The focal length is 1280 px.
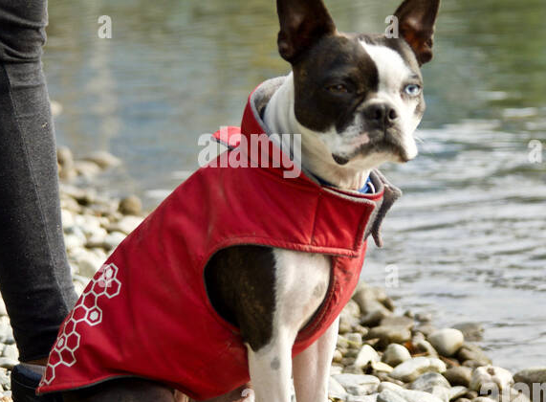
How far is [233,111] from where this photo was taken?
7741 millimetres

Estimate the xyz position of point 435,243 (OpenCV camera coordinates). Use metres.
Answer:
(0.70, 0.18, 5.54)

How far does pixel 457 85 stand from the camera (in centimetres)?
818

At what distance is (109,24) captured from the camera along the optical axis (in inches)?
442

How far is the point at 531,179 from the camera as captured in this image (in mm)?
6254

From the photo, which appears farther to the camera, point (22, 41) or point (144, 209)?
point (144, 209)

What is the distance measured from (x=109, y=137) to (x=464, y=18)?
149 inches

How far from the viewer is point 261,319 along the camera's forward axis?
9.04 ft

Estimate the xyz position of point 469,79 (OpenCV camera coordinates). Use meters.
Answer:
(1.27, -0.78, 8.31)

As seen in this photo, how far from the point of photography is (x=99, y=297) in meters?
2.91

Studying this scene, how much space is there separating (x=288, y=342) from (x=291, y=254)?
212 millimetres

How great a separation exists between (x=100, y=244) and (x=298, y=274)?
9.35 ft

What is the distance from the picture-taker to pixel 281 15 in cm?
281

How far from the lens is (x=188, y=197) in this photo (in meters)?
2.84

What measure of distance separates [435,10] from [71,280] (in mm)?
1082

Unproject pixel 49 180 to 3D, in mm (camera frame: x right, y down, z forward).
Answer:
(-518, -48, 2964)

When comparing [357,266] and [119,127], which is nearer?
[357,266]

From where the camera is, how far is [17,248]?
2943 millimetres

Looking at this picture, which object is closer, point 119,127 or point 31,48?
point 31,48

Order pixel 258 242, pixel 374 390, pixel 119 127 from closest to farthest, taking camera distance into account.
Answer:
pixel 258 242
pixel 374 390
pixel 119 127

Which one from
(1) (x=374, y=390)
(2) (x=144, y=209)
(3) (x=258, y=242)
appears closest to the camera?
(3) (x=258, y=242)

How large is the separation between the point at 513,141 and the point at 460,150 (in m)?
0.30

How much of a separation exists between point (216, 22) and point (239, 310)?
8.44 meters
